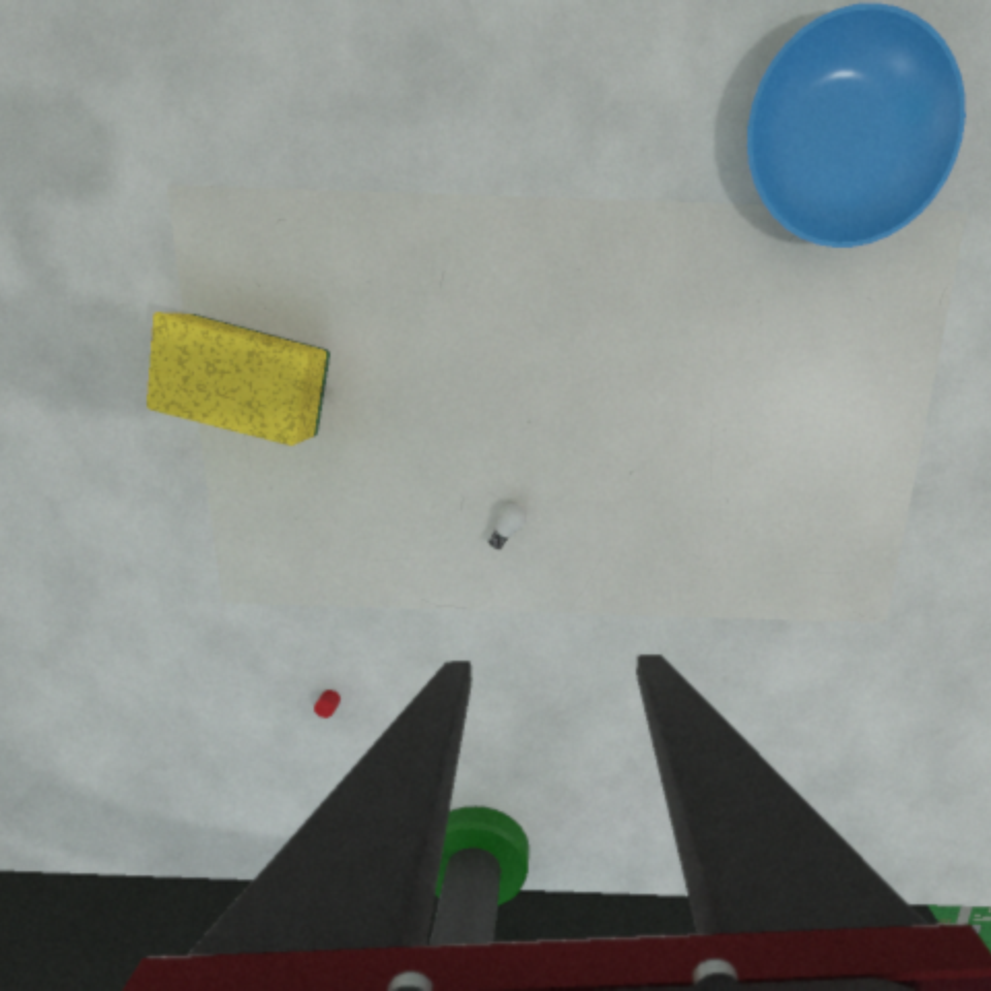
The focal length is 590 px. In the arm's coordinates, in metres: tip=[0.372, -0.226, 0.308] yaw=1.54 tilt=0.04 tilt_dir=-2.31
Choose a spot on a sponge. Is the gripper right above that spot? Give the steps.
Sponge: at (236, 378)
Spot straight below the gripper: (558, 451)
Offset right in the image ≈ -0.196 m
Offset up in the image ≈ 0.056 m
Image right, in the arm's axes = (cos(yaw), sin(yaw)) = (cos(1.54), sin(1.54)) = (0.031, 1.000)
Image up, in the arm's axes = (-sin(yaw), cos(yaw)) = (-1.000, 0.031)
Move = offset right × image right + offset up × image up = -0.196 × (0.031, 1.000) + 0.056 × (-1.000, 0.031) = (-0.062, -0.194) m
Goal = tip + move = (0.372, -0.226) + (-0.062, -0.194) = (0.310, -0.420) m
Distance to move = √((-0.062)² + (-0.194)²) = 0.204 m
Lined up (within 0.02 m)? 0.204 ≥ 0.02, so no
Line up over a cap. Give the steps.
Cap: at (327, 702)
Spot straight below the gripper: (558, 451)
Offset right in the image ≈ -0.180 m
Offset up in the image ≈ -0.189 m
Image right, in the arm's axes = (cos(yaw), sin(yaw)) = (cos(1.54), sin(1.54)) = (0.031, 1.000)
Image up, in the arm's axes = (-sin(yaw), cos(yaw)) = (-1.000, 0.031)
Move = offset right × image right + offset up × image up = -0.180 × (0.031, 1.000) + (-0.189) × (-1.000, 0.031) = (0.183, -0.186) m
Goal = tip + move = (0.372, -0.226) + (0.183, -0.186) = (0.555, -0.412) m
Distance to move = √(0.183² + (-0.186)²) = 0.261 m
Already lined up (within 0.02 m)? 0.261 ≥ 0.02, so no
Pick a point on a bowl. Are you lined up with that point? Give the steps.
Bowl: at (855, 124)
Spot straight below the gripper: (558, 451)
Offset right in the image ≈ 0.181 m
Offset up in the image ≈ 0.196 m
Image right, in the arm's axes = (cos(yaw), sin(yaw)) = (cos(1.54), sin(1.54)) = (0.031, 1.000)
Image up, in the arm's axes = (-sin(yaw), cos(yaw)) = (-1.000, 0.031)
Move = offset right × image right + offset up × image up = 0.181 × (0.031, 1.000) + 0.196 × (-1.000, 0.031) = (-0.190, 0.187) m
Goal = tip + move = (0.372, -0.226) + (-0.190, 0.187) = (0.182, -0.039) m
Distance to move = √((-0.190)² + 0.187²) = 0.267 m
Lined up (within 0.02 m)? 0.267 ≥ 0.02, so no
